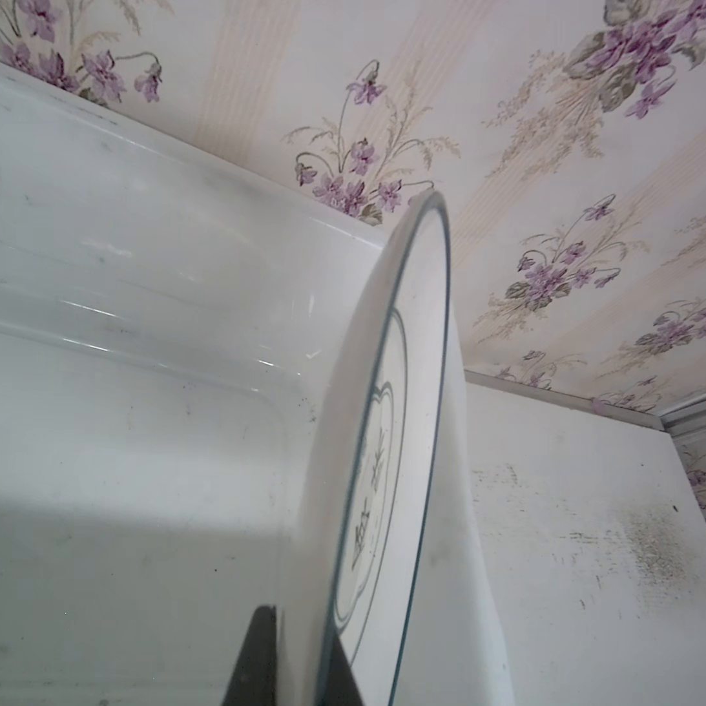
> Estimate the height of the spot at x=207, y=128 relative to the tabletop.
It's 12.3cm up.
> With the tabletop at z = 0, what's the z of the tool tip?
The tips are 22.1cm up.
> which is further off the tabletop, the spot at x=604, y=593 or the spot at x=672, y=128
It's the spot at x=672, y=128.
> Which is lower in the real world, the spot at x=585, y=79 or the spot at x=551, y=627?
It's the spot at x=551, y=627.
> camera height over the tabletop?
The camera is at 31.9cm.
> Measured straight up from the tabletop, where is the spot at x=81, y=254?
Its height is 5.6cm.
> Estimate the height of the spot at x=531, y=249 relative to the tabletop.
Its height is 13.3cm.
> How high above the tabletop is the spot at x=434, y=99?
Its height is 19.7cm.
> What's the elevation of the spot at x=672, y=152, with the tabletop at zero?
Its height is 24.0cm.
